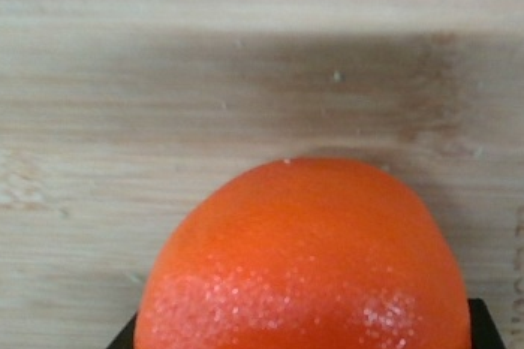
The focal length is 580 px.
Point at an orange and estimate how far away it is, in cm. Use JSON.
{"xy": [304, 318], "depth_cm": 11.2}
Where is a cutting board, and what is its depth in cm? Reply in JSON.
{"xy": [84, 60], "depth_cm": 16.6}
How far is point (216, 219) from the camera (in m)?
0.13
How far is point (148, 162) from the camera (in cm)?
17.2
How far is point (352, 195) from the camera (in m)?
0.13
